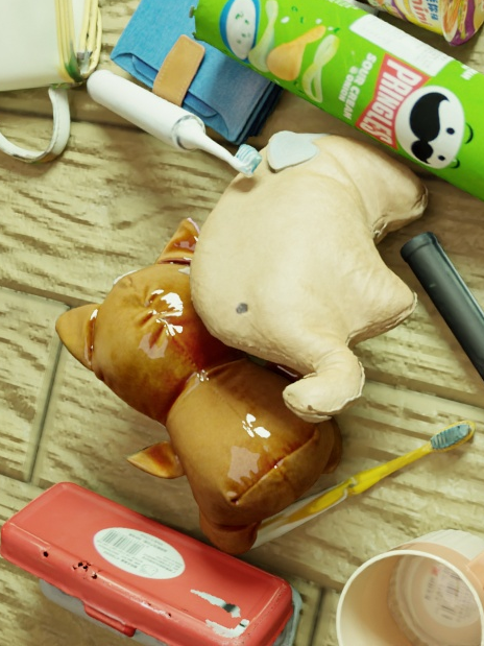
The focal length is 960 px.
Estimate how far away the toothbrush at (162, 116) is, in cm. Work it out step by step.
Opposite edges: (86, 80), (256, 168)
Actual size across the view ≈ 13.1 cm
Size in the image = sqrt((256 - 86)^2 + (168 - 80)^2) = 191 px
Depth = focal length * actual size / size in the image = 960 * 13.1 / 191 = 65.8 cm
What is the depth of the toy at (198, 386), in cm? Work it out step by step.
Opposite edges: (119, 277), (282, 511)
Actual size across the view ≈ 18.7 cm
Size in the image = sqrt((282 - 119)^2 + (511 - 277)^2) = 285 px
Depth = focal length * actual size / size in the image = 960 * 18.7 / 285 = 63.0 cm
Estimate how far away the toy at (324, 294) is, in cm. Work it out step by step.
Opposite edges: (419, 181), (283, 401)
Actual size across the view ≈ 15.5 cm
Size in the image = sqrt((419 - 283)^2 + (401 - 181)^2) = 259 px
Depth = focal length * actual size / size in the image = 960 * 15.5 / 259 = 57.5 cm
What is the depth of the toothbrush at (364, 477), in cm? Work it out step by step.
Opposite edges: (256, 536), (475, 424)
Actual size across the view ≈ 16.2 cm
Size in the image = sqrt((475 - 256)^2 + (536 - 424)^2) = 246 px
Depth = focal length * actual size / size in the image = 960 * 16.2 / 246 = 63.2 cm
